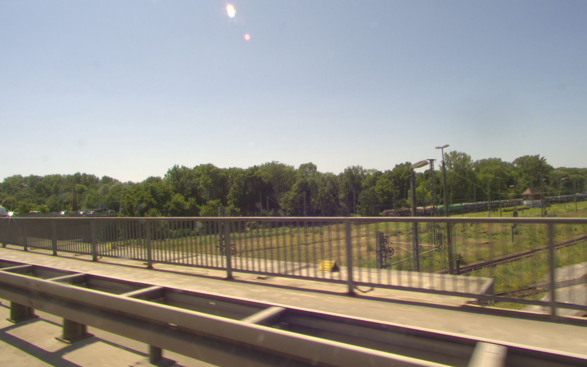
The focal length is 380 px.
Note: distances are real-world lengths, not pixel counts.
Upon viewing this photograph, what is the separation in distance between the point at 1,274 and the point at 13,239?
1072 cm

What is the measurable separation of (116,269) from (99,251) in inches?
56.1

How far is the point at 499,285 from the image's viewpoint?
36883mm

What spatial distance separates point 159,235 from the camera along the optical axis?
7.57m

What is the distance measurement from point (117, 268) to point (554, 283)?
42.3 meters

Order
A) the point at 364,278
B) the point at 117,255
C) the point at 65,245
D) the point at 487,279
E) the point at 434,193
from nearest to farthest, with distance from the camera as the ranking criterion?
the point at 117,255 → the point at 65,245 → the point at 487,279 → the point at 364,278 → the point at 434,193

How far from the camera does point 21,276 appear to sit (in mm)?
4844

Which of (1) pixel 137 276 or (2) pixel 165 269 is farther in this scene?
(2) pixel 165 269

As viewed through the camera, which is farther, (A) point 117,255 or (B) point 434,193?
(B) point 434,193

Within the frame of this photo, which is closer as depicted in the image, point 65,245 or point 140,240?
point 140,240

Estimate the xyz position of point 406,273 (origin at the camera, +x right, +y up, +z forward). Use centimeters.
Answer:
(1377, -1053, 4552)

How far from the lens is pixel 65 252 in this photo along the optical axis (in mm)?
10371

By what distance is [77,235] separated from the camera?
9990mm

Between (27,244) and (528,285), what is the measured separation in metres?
40.7

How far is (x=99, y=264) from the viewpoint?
9037 mm

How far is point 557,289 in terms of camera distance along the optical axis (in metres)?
34.7

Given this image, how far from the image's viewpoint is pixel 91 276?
7513mm

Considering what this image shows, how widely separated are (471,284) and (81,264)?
37.3 meters

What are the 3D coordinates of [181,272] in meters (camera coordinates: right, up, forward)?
(-2.17, -1.67, 7.59)

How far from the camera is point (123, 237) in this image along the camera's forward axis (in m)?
8.59

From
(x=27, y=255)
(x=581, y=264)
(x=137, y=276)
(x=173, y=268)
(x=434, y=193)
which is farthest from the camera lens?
(x=434, y=193)

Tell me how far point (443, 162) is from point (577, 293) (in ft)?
64.1

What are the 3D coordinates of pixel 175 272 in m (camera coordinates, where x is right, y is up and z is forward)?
(-2.26, -1.66, 7.52)
